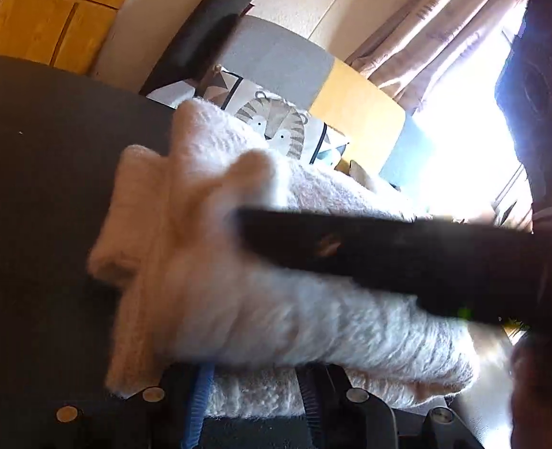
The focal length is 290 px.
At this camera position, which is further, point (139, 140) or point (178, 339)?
point (139, 140)

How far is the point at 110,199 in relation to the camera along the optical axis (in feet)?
0.589

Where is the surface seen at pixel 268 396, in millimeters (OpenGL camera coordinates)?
(-2, -62, -93)

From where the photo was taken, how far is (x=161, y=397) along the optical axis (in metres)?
0.066

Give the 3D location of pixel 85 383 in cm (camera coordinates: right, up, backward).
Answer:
(-7.2, -5.9, -8.1)

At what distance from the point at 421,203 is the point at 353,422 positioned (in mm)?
1350

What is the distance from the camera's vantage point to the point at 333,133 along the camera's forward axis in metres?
0.951

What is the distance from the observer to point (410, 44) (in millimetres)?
1039

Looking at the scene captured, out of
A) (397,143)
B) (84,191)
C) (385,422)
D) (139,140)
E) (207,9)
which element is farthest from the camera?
(397,143)

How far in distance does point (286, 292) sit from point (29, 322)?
0.348 ft

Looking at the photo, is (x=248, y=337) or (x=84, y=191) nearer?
(x=248, y=337)

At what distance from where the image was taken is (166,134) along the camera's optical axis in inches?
13.22

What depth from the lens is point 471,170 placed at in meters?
1.547

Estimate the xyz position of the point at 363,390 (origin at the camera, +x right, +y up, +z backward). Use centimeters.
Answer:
(2.7, -4.8, -7.3)

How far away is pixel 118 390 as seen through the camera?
0.261ft

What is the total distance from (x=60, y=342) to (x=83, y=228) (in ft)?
0.254

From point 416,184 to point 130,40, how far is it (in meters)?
1.418

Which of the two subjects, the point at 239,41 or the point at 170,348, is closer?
the point at 170,348

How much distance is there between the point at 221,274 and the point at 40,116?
289mm

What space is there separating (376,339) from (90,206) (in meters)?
0.178

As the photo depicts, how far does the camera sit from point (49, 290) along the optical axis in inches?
4.00

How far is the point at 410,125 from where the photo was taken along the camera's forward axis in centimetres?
111.2

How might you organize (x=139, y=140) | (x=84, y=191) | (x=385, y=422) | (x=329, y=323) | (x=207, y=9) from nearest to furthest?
(x=385, y=422) < (x=329, y=323) < (x=84, y=191) < (x=139, y=140) < (x=207, y=9)
